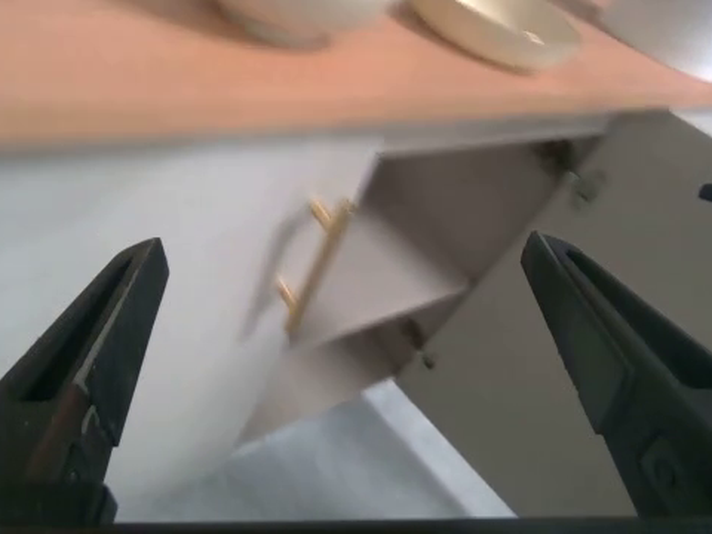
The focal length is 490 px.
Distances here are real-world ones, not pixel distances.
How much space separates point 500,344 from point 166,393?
54.1 centimetres

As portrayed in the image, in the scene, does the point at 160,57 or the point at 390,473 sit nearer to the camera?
the point at 160,57

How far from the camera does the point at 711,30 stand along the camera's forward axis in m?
0.558

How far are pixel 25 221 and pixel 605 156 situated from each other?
623 mm

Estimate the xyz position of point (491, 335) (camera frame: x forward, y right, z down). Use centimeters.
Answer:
(79.9, 21.7, 11.1)

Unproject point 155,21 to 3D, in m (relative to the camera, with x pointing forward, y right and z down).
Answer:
(0.239, -0.102, -0.125)

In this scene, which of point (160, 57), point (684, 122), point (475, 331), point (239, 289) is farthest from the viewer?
point (475, 331)

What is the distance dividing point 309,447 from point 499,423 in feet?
1.191

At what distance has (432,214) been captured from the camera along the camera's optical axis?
81.5cm

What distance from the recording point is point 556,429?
0.778 m

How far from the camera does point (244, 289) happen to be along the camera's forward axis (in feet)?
1.237

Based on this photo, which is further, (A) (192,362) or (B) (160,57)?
(A) (192,362)

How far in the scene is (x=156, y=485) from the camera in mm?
629

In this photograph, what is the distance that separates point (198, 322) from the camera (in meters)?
0.374

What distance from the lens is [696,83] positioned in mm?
601

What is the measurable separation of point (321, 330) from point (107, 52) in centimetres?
46.1

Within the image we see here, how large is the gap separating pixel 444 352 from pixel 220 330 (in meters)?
0.550

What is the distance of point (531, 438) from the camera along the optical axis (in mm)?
813

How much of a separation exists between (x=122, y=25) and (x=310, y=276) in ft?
0.782

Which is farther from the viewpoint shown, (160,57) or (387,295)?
(387,295)

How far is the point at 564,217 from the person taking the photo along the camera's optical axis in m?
0.672

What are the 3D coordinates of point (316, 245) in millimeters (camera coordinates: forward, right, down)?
(393, -32, -17)

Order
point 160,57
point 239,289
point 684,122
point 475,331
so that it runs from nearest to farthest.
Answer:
point 160,57, point 239,289, point 684,122, point 475,331
